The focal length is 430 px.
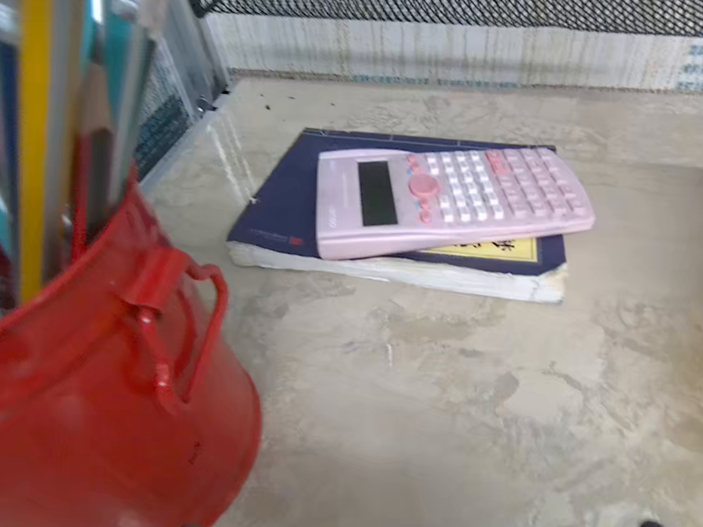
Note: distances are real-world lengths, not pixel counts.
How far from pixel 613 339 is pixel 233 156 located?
0.918ft

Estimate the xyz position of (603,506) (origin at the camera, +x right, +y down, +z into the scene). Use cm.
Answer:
(9.5, 8.6, 14.7)

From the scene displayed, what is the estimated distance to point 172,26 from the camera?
425 millimetres

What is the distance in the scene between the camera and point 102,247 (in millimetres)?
106

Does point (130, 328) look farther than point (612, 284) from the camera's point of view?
No

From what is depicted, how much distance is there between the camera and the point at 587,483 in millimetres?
153

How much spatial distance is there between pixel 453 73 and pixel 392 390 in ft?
1.024

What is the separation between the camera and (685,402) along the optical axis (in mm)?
166

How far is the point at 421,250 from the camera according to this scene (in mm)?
227

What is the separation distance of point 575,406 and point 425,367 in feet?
0.227

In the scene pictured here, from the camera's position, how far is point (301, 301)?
0.238 m

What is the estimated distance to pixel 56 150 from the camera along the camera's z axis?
89 mm

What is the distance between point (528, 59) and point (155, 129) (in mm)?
329

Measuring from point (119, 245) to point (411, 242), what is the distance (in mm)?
140

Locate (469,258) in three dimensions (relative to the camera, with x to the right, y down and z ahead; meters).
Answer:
(0.062, -0.002, 0.220)

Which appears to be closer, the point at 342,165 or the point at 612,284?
the point at 612,284

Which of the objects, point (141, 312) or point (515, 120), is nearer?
point (141, 312)

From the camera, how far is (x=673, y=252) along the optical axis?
8.72 inches

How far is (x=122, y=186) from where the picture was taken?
0.111 metres

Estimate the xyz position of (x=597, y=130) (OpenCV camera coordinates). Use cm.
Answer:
(18.6, -9.4, 31.0)

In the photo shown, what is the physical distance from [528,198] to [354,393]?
137mm

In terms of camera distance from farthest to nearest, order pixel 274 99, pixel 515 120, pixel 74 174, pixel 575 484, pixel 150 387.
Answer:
pixel 274 99 > pixel 515 120 > pixel 575 484 > pixel 150 387 > pixel 74 174

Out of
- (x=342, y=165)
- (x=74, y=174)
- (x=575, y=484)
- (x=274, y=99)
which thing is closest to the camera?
(x=74, y=174)
